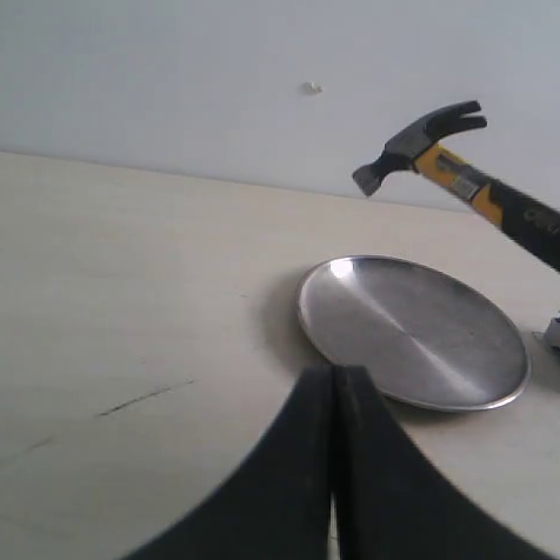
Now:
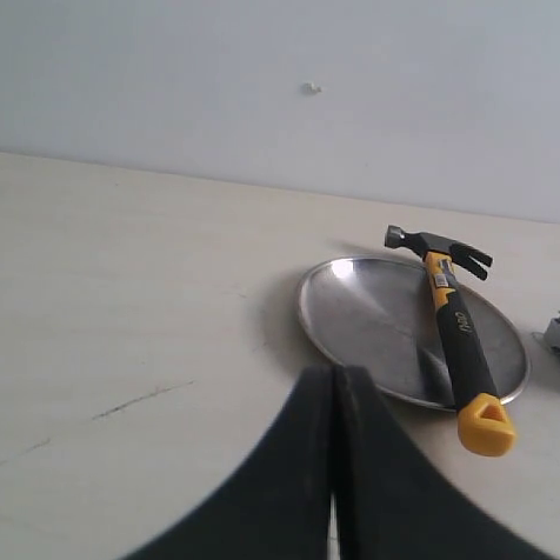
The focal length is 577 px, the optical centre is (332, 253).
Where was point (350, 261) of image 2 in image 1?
[349, 261]
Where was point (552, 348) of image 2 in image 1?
[552, 348]
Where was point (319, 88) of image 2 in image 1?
[319, 88]
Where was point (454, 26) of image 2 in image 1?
[454, 26]
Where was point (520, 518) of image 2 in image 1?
[520, 517]
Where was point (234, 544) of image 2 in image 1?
on the gripper
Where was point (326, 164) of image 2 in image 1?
[326, 164]
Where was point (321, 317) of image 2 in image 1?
[321, 317]
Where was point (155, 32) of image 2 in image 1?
[155, 33]
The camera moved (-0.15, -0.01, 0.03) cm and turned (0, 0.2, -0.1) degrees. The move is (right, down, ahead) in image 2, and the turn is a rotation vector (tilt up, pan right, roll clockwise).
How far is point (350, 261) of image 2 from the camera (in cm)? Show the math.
In image 1: (349, 261)
Lens distortion: small
Without the rotation = (349, 261) rotated by (0, -0.2, 0.1) degrees = (347, 261)
Shift in x = 347 − 350 = -3 px, too small to triangulate
Depth ≈ 54.7 cm
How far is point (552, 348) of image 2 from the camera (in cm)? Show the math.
In image 1: (552, 348)
Lens distortion: small
Without the rotation = (552, 348) rotated by (0, -0.2, 0.1) degrees = (550, 348)
Shift in x = 550 − 552 = -2 px, too small to triangulate
Depth ≈ 53.8 cm
